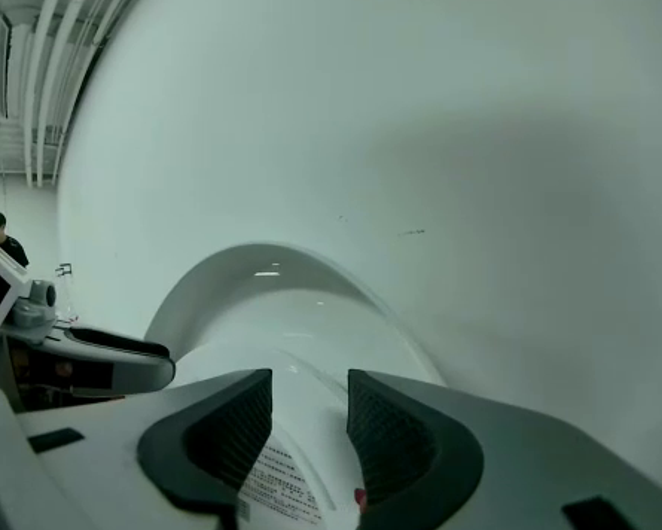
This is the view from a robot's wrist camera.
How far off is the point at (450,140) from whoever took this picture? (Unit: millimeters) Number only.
176
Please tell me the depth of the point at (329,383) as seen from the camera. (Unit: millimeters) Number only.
175
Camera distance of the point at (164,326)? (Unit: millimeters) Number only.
198
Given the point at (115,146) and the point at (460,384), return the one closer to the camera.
point at (460,384)
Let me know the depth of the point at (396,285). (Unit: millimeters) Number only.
205
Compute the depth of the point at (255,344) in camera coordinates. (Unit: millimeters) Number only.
203
